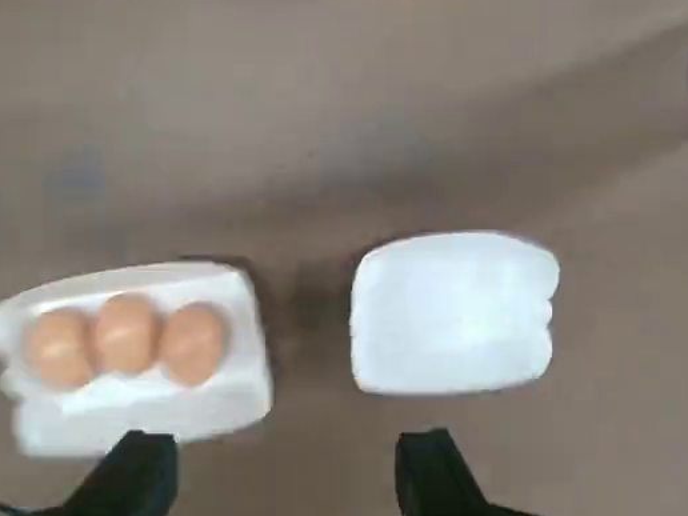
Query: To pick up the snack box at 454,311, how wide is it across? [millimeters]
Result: About 147 mm.
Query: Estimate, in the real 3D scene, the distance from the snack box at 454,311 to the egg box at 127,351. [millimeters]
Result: About 225 mm.
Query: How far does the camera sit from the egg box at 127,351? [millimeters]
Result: About 338 mm.
